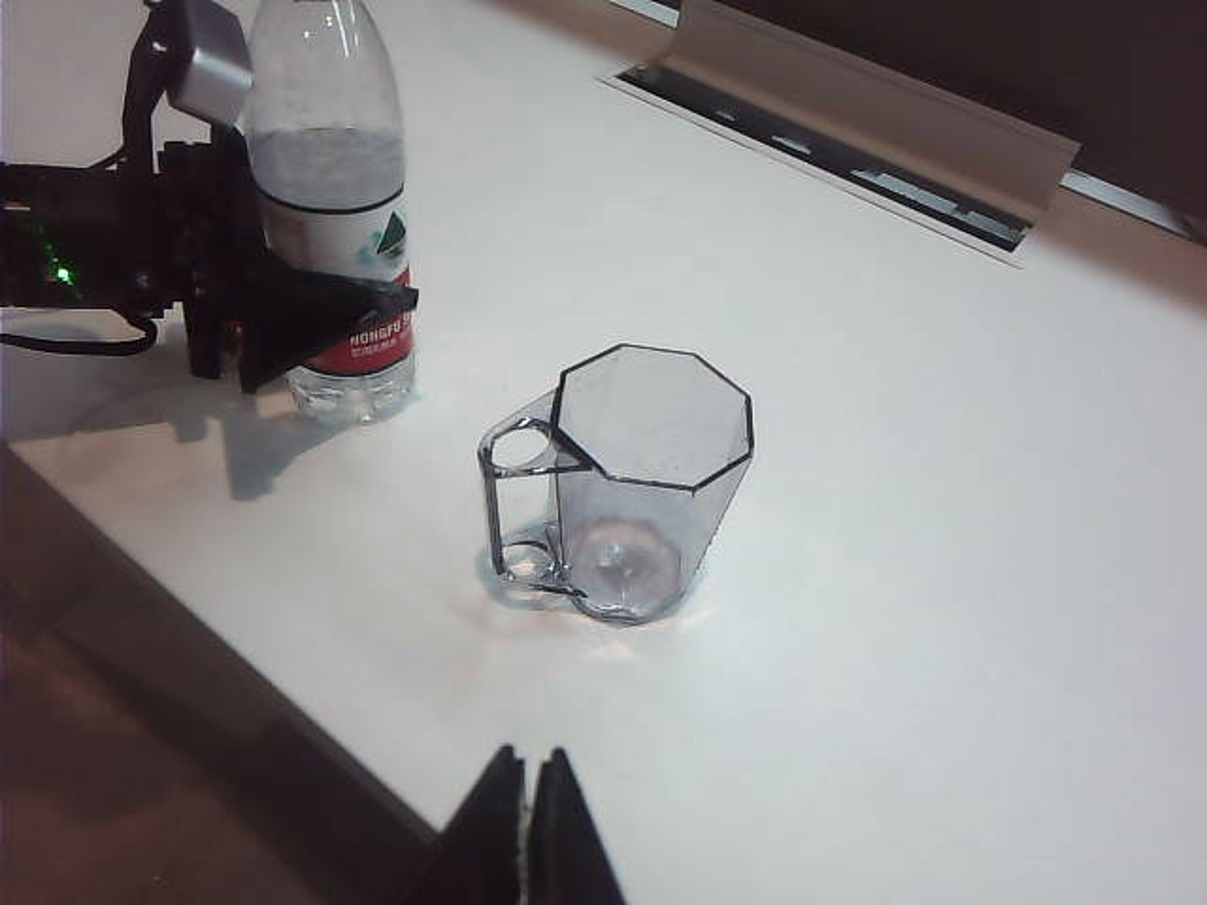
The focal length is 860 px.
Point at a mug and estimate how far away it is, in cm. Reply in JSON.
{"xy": [647, 428], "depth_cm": 37.1}
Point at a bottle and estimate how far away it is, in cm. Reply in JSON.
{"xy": [325, 114], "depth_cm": 32.4}
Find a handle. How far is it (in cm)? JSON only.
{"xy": [555, 460], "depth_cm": 31.8}
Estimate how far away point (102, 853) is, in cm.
100.8
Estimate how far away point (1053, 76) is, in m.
0.687
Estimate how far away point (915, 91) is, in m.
0.721
